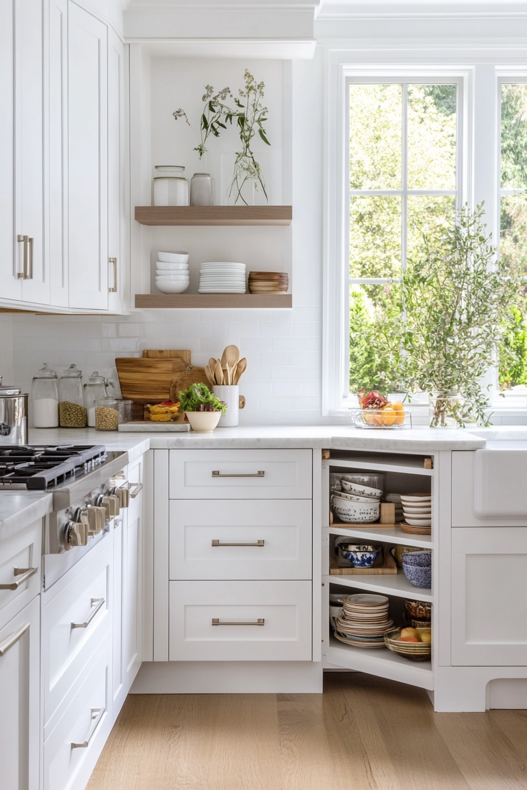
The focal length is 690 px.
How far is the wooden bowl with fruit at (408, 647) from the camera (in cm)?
265.0
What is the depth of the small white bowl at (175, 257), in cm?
308.4
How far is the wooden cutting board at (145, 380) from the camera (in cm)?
318.4
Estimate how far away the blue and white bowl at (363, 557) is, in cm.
282.2
